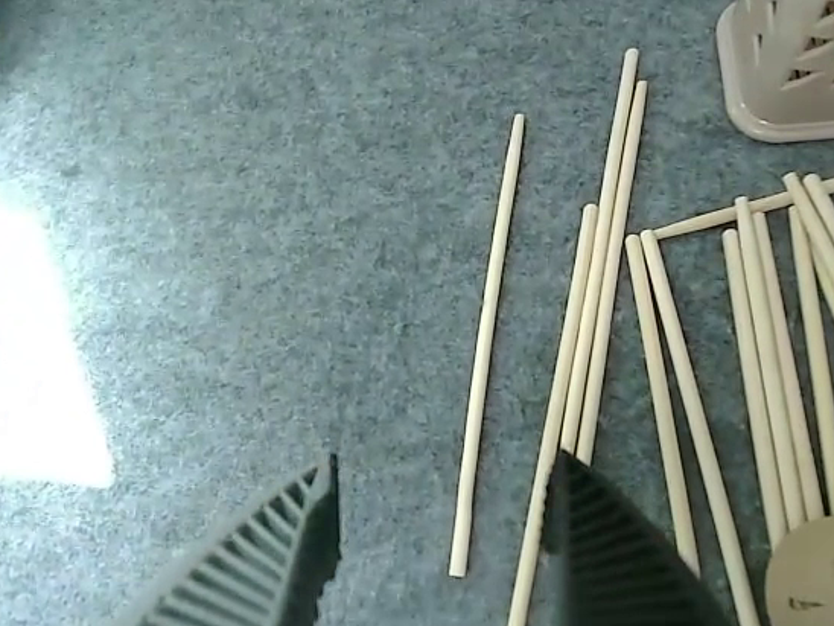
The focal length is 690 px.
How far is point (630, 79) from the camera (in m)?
0.292
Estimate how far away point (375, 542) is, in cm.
25.4
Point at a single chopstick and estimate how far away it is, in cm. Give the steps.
Position in the image: (489, 334)
Opposite edges: (455, 576), (516, 114)
Size in pixels = √((516 − 455)² + (576 − 114)²) = 466 px
Real size ≈ 19.2 cm
Distance from the camera = focal length × real size / size in pixels = 690 × 19.2 / 466 = 28.4 cm
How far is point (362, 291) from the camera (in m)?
0.287
